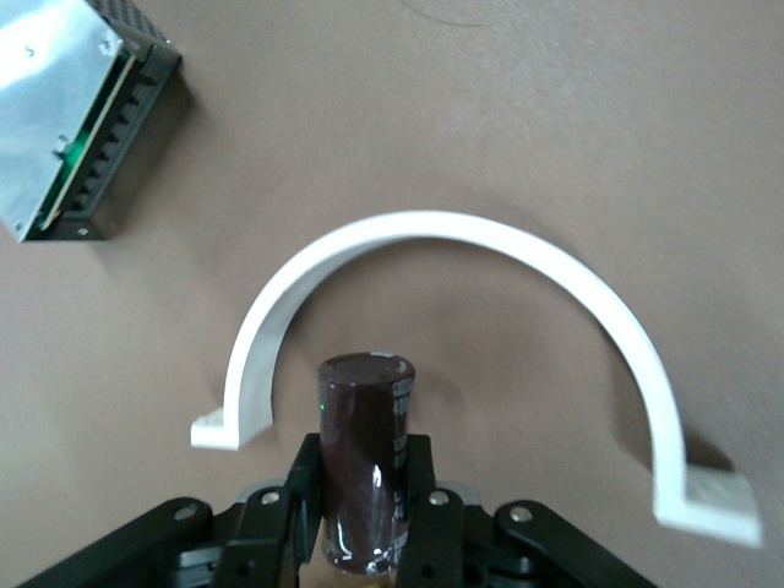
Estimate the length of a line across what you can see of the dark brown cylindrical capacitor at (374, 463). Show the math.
True size ≈ 2.4 cm
Edge pixels: (324, 463), (404, 463)
Size in the image = 404 − 324 = 80 px
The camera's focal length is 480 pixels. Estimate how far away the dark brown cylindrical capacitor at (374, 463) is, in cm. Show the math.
Depth = focal length × true size / size in the image = 480 × 2.4 / 80 = 14.4 cm
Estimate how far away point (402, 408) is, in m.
0.138
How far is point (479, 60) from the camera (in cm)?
15.8
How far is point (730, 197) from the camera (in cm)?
13.9
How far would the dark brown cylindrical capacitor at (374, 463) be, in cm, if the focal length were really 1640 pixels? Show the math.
Depth = focal length × true size / size in the image = 1640 × 2.4 / 80 = 49.2 cm
